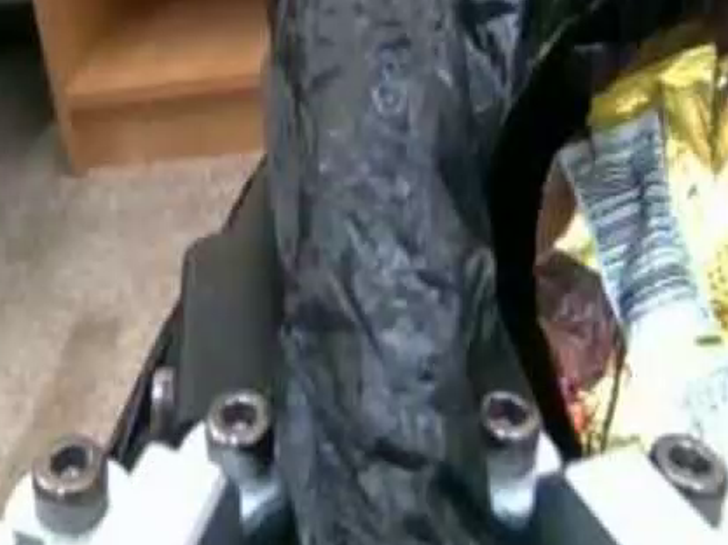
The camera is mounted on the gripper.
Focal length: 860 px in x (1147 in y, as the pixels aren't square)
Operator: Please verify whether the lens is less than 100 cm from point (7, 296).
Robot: yes
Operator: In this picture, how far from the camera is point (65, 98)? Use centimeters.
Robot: 82.3 cm
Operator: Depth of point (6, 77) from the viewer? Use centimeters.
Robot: 105.4 cm
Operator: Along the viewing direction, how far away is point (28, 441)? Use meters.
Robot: 0.583 m
